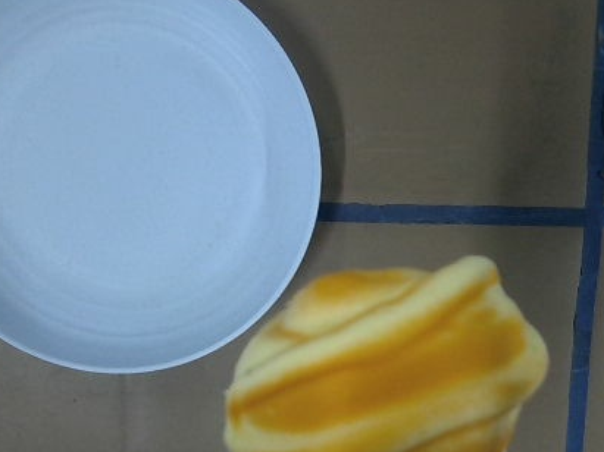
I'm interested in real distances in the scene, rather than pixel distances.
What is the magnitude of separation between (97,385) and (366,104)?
0.208 m

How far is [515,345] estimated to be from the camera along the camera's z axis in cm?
12.1

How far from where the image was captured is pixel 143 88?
0.353 m

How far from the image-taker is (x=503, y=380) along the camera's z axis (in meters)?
0.118

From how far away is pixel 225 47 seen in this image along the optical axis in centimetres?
34.5

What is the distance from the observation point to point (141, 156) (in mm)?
356

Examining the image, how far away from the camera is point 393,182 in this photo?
35.9 centimetres

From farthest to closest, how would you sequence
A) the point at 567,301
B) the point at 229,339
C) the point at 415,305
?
1. the point at 567,301
2. the point at 229,339
3. the point at 415,305

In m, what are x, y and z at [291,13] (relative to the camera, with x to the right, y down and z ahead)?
(-0.005, -0.107, 0.353)

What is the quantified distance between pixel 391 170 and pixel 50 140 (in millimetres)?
174

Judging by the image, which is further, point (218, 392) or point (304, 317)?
point (218, 392)

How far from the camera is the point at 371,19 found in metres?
0.352

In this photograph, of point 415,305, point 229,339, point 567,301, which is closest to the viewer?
point 415,305

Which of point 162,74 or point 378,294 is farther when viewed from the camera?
point 162,74

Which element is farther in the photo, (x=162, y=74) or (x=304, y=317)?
(x=162, y=74)

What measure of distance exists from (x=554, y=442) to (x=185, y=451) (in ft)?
0.678

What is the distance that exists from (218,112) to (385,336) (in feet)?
0.837

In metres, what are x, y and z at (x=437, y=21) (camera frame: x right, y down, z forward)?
(0.069, -0.104, 0.351)

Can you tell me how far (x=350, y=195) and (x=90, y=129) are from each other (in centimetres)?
13.6

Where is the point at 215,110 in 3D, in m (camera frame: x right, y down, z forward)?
(-0.044, -0.058, 0.353)

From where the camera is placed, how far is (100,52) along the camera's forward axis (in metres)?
0.351

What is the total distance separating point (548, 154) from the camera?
0.356m

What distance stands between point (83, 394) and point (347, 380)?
0.953 feet
